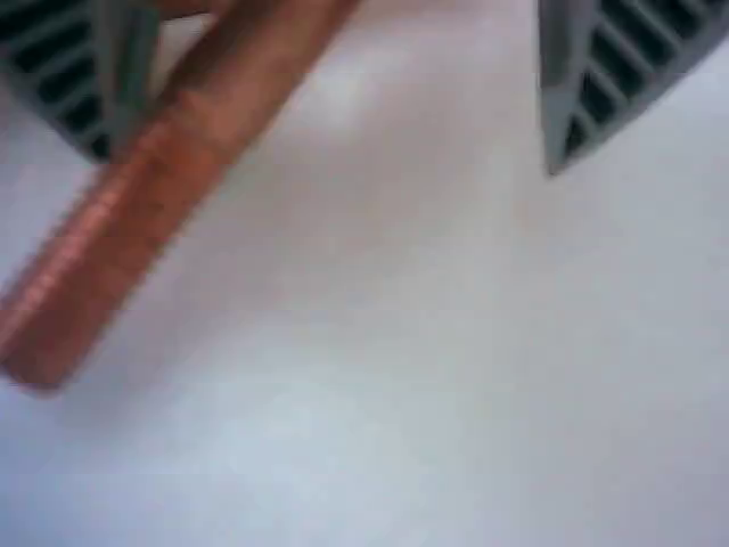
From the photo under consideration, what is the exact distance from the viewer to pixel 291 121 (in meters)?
0.136

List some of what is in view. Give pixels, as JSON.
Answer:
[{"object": "white foam sheet", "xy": [456, 377]}, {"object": "copper-coloured metal bolt", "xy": [149, 218]}]

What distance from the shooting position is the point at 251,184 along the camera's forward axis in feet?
0.469
